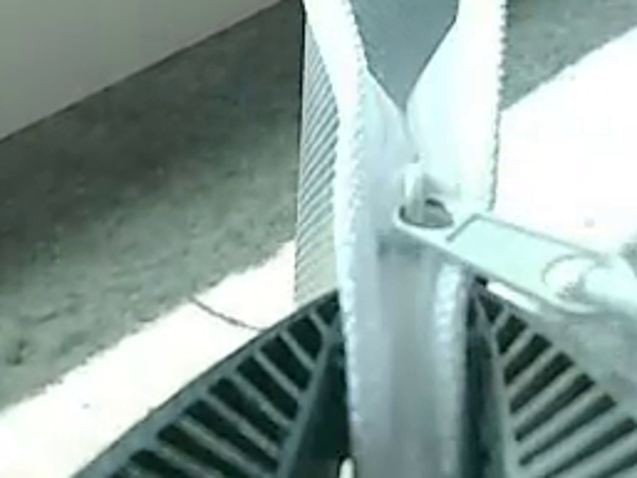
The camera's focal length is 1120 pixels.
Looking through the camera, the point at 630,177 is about 421 mm away.
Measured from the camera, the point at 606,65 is 479 mm away.
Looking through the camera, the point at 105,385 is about 398 mm away.
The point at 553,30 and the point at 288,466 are 431 mm apart.
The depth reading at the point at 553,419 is 106 mm.
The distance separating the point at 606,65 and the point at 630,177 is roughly 78 mm.
